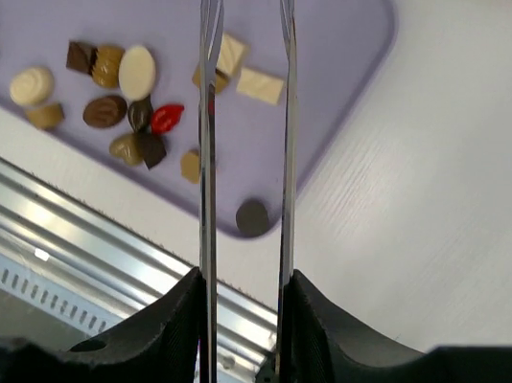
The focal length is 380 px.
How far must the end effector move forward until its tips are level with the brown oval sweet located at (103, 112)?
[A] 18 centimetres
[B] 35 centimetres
[A] 18 centimetres
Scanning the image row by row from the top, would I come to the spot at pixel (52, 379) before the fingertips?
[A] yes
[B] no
[B] no
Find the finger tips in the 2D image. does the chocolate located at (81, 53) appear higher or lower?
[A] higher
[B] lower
[A] higher
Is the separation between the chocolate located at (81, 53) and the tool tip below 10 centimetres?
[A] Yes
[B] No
[B] No
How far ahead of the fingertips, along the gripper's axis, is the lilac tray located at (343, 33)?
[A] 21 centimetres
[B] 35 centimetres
[A] 21 centimetres
